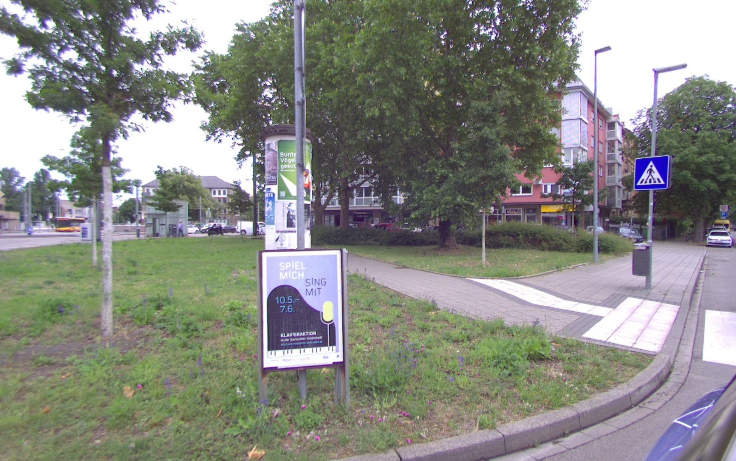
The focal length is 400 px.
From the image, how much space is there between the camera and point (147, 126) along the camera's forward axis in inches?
197

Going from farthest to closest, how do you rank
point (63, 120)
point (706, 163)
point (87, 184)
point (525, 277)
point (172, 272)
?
point (706, 163) → point (87, 184) → point (172, 272) → point (525, 277) → point (63, 120)

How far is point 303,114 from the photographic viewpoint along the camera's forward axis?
127 inches

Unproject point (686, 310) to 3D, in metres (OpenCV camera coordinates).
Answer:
(6.02, 1.45, 7.51)

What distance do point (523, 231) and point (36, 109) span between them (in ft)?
71.9

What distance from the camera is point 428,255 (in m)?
18.2

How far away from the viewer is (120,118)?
5.57m

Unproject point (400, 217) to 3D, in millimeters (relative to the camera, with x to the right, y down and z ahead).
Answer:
(1646, -649, 20097)

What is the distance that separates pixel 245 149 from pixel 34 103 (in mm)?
24773

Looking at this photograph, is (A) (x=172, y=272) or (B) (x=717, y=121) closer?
(A) (x=172, y=272)

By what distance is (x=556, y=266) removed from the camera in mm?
13112

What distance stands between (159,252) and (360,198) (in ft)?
95.6

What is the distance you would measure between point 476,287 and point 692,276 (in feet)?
25.2

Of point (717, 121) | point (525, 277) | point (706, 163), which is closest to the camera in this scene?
point (525, 277)

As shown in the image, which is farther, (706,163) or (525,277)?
(706,163)

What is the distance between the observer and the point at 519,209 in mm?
43198

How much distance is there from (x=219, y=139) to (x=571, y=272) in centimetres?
2321

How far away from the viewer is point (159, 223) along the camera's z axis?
4499 cm

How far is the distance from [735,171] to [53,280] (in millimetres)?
48489

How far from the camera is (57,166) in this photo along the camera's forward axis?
1229cm

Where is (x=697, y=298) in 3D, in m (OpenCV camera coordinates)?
(7.34, 1.45, 8.82)

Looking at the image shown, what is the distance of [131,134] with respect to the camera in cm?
490

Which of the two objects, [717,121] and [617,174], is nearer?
[717,121]
